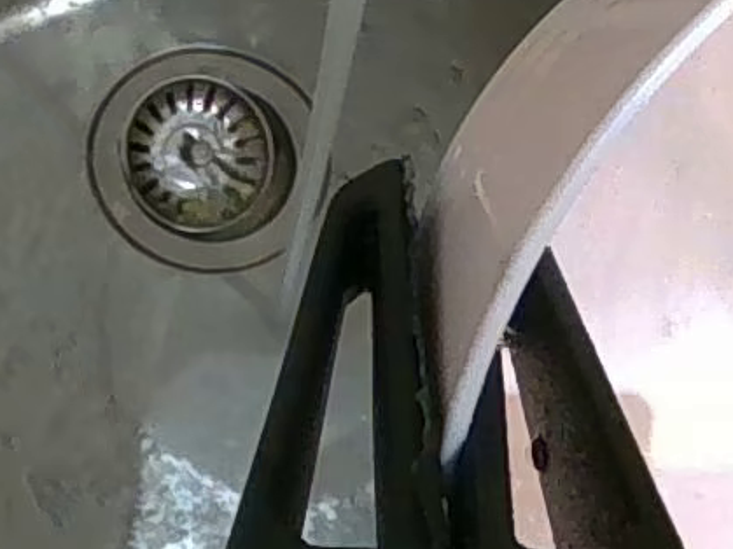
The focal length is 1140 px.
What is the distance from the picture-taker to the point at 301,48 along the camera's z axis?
0.575 meters

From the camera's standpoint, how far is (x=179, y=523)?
0.493 m

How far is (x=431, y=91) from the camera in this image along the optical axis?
57.7cm

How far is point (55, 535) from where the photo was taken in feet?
1.581

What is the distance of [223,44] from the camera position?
568 millimetres

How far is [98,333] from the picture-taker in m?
0.513

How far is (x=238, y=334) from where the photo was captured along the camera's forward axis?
52.5 centimetres

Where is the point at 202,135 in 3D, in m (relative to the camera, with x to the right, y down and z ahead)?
(-0.081, -0.068, 0.553)

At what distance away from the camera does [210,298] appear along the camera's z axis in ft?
1.731

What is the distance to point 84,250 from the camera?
0.523m
